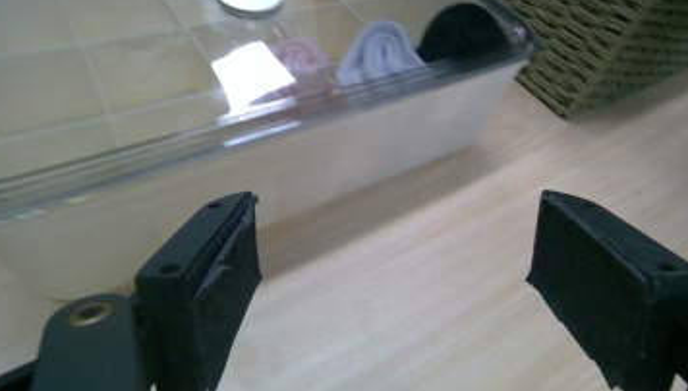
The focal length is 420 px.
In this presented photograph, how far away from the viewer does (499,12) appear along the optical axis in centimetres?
26.5

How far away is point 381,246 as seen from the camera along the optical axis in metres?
0.235

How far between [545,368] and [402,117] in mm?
145

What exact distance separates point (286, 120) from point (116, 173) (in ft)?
0.214

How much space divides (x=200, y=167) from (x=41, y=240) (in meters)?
0.059

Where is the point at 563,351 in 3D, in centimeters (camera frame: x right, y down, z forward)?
(11.3, 8.0, 21.2)

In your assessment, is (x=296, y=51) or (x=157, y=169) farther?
(x=296, y=51)

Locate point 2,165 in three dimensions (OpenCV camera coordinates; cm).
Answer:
(-15.1, -1.3, 18.9)

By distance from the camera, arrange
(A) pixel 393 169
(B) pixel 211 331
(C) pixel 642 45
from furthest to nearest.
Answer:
(C) pixel 642 45
(A) pixel 393 169
(B) pixel 211 331

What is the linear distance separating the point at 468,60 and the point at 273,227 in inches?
5.46

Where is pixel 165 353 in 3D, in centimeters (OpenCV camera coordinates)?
(-2.9, 2.6, 6.9)

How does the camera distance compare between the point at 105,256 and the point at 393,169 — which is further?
the point at 393,169

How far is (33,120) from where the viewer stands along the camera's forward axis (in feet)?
0.736

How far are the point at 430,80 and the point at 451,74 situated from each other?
15 millimetres

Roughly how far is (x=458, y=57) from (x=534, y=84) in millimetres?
165

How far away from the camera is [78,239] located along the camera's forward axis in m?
0.159

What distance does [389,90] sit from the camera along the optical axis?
194mm

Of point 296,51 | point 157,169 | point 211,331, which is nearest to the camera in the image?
point 211,331

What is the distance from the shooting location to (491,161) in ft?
0.963

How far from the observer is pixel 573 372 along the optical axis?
0.206 metres

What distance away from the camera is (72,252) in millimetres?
163

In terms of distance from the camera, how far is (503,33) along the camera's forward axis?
0.842ft

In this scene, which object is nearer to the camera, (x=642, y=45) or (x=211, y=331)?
(x=211, y=331)
